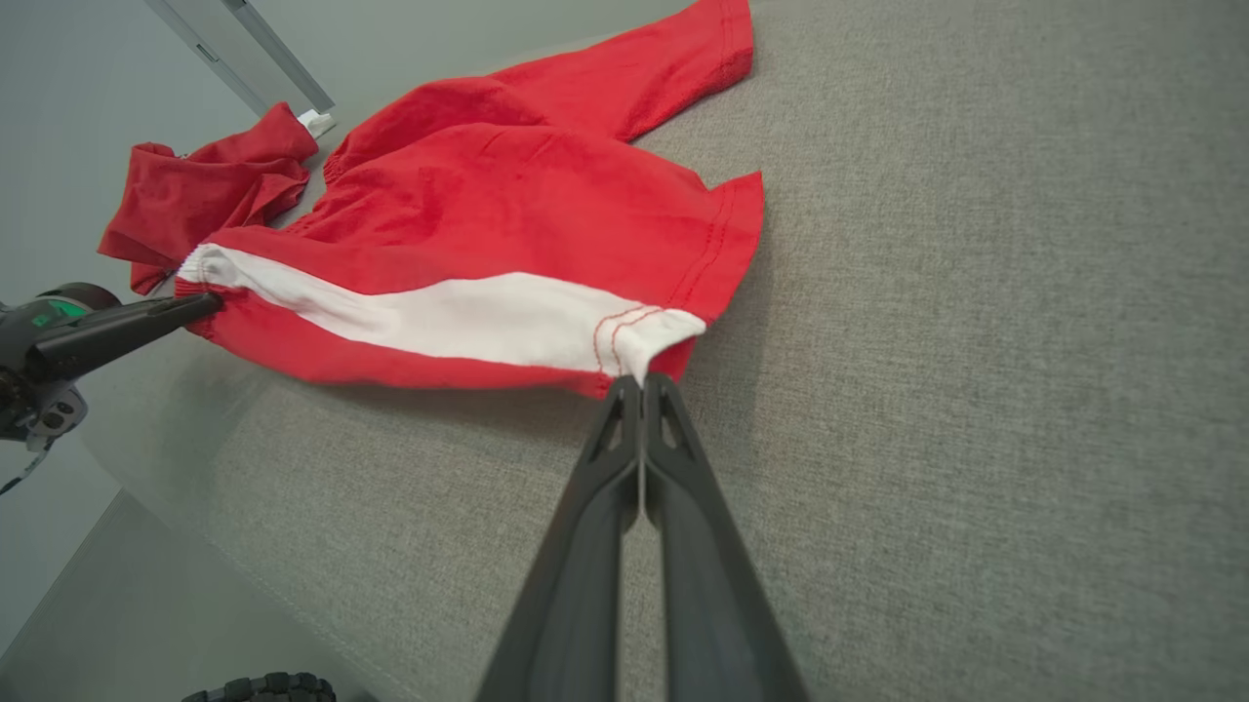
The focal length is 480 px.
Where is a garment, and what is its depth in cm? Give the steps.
Location: (231, 186)
Edges: (100, 244), (301, 124)
Span in pixels = sqrt((301 - 100)^2 + (244 - 124)^2) = 234 px
Actual span ≈ 16.8 cm
Depth = focal length * actual span / span in pixels = 480 * 16.8 / 234 = 34.5 cm
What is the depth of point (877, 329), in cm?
16.1
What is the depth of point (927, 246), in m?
0.169
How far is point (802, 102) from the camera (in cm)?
23.4
